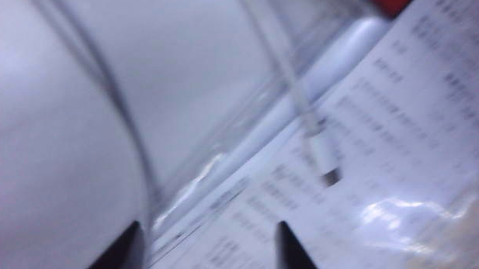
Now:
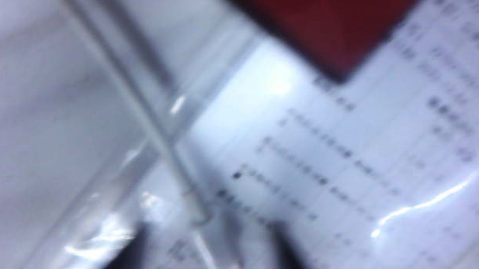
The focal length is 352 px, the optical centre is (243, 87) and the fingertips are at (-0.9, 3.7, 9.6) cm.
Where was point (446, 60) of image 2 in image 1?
[456, 51]
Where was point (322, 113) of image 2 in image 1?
[381, 82]
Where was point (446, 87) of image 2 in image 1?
[457, 68]
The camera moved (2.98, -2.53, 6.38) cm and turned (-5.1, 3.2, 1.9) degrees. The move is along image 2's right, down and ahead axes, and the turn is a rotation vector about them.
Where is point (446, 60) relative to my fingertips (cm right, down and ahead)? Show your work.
In image 1: (456, 51)
Lens distortion: small
With the camera's turn undone = (456, 51) rotated by (5.1, -3.2, -1.9) degrees = (431, 14)
Disparity in y = 14 - 60 = -46 px
Pixels from centre = 14 - 87 = -73 px
Depth = (focal length · move down - pixels from centre · move ahead) / disparity = (352 · (-2.53) - (-73) · 6.38) / (-46) = (-890.56 - (-465.74)) / (-46) = -424.82 / (-46) = 9.2 cm
Right of the camera = (x - centre x) · depth / focal length = (446 - 243) · 9.2 / 352 = 5.3 cm
Down from the camera = (y - centre y) · depth / focal length = (60 - 87) · 9.2 / 352 = -0.7 cm
Offset = (right, down, depth) - fingertips = (5.3, -0.7, 9.2) - (-0.9, 3.7, 9.6) = (6.2, -4.4, -0.4) cm
Between the fingers? no
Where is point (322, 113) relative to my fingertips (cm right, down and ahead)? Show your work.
In image 1: (381, 82)
Lens distortion: small
With the camera's turn undone = (381, 82) rotated by (5.1, -3.2, -1.9) degrees = (359, 47)
Disparity in y = 47 - 113 = -66 px
Pixels from centre = 47 - 87 = -40 px
Depth = (focal length · move down - pixels from centre · move ahead) / disparity = (352 · (-2.53) - (-40) · 6.38) / (-66) = (-890.56 - (-255.2)) / (-66) = -635.36 / (-66) = 9.6 cm
Right of the camera = (x - centre x) · depth / focal length = (322 - 243) · 9.6 / 352 = 2.2 cm
Down from the camera = (y - centre y) · depth / focal length = (113 - 87) · 9.6 / 352 = 0.7 cm
Offset = (right, down, depth) - fingertips = (2.2, 0.7, 9.6) - (-0.9, 3.7, 9.6) = (3.1, -3.0, 0.0) cm
Between the fingers? no
